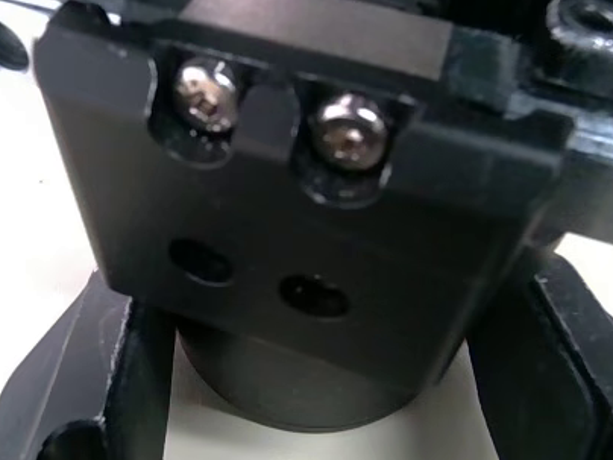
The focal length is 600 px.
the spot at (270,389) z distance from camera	75 mm
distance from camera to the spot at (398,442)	90 mm
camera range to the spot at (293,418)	83 mm
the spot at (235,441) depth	89 mm
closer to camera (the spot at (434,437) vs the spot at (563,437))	the spot at (563,437)
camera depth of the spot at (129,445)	63 mm
